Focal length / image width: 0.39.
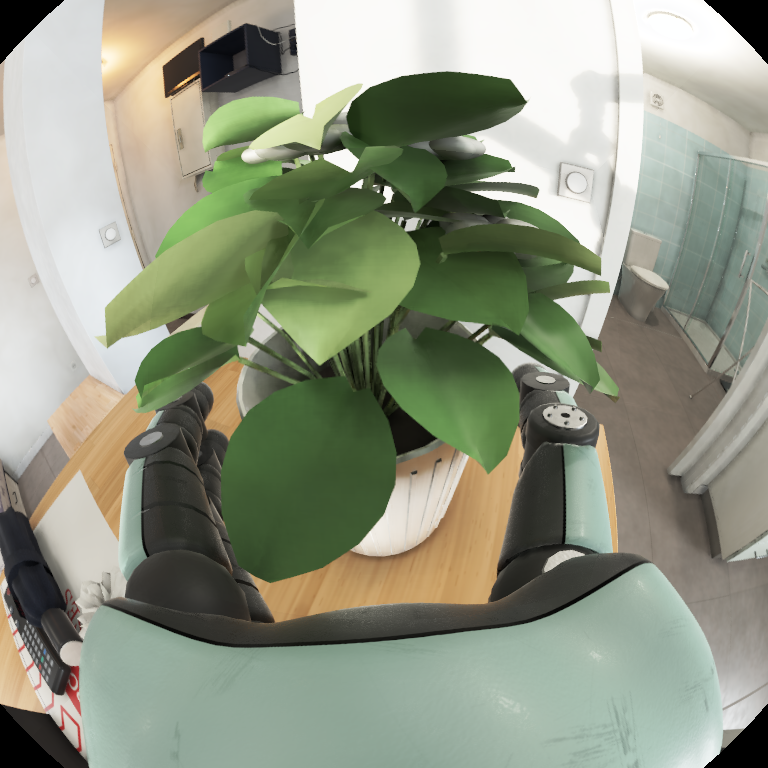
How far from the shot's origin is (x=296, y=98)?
1.056 metres

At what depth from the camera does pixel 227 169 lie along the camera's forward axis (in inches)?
3.58

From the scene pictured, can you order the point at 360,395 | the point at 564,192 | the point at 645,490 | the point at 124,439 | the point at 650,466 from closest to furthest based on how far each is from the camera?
the point at 360,395
the point at 124,439
the point at 564,192
the point at 645,490
the point at 650,466

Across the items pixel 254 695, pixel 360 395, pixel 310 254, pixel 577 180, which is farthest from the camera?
pixel 577 180

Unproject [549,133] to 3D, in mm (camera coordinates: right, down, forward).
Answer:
(372, -563, 436)

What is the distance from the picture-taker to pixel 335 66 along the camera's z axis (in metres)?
0.446

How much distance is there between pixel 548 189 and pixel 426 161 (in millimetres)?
717

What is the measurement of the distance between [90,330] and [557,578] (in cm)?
142.4

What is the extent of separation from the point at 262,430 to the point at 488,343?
893 millimetres

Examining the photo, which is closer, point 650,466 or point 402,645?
point 402,645

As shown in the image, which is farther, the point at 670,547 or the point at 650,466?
the point at 650,466

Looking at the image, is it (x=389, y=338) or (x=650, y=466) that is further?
(x=650, y=466)

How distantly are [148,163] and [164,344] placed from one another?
3005mm

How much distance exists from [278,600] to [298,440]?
189 millimetres

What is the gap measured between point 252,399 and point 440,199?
12.5 centimetres

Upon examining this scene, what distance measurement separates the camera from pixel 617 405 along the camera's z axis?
1.419 metres

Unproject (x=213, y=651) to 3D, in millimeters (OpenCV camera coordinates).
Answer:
(-21, 33, 22)

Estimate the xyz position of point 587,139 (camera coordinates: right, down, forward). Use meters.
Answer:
(0.459, -0.551, 0.405)

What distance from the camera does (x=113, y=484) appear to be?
0.236 meters

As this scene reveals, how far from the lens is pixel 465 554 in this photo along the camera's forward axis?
0.633 feet

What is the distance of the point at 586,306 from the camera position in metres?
0.675

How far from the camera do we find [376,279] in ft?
0.179

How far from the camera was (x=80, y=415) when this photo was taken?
896 millimetres
